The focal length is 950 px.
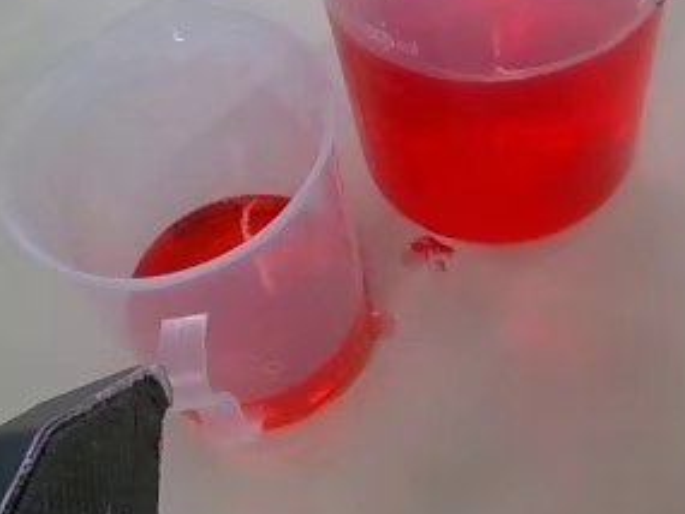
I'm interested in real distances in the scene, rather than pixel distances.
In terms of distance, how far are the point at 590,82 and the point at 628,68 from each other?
1.4 cm

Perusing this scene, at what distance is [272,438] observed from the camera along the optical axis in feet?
0.782

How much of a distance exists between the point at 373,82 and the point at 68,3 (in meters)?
0.165

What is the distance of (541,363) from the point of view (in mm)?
242

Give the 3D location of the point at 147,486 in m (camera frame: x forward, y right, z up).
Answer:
(0.094, -0.019, -0.023)

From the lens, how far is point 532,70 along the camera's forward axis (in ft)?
0.690

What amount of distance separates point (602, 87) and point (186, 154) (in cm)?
10.5

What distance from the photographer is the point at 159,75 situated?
0.770ft

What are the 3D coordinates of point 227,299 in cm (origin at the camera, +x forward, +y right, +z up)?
(19.3, -2.3, -0.9)

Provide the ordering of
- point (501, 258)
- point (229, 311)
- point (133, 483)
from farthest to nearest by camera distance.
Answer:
point (501, 258) → point (229, 311) → point (133, 483)

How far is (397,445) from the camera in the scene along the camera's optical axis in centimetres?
23.4

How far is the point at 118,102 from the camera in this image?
0.763 feet

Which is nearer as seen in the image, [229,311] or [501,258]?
[229,311]

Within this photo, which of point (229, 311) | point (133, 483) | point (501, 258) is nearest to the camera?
point (133, 483)

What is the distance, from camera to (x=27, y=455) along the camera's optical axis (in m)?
0.075

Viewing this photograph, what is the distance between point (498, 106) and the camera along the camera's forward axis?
0.715 feet

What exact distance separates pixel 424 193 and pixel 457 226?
0.048ft

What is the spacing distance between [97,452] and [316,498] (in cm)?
15.0

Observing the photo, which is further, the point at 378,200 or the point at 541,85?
the point at 378,200

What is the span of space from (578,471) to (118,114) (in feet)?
0.460

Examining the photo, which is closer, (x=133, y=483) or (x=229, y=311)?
(x=133, y=483)

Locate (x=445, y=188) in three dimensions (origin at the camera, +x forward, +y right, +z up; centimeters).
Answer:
(24.5, 2.7, 1.7)

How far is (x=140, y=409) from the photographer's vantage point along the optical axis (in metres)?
0.098
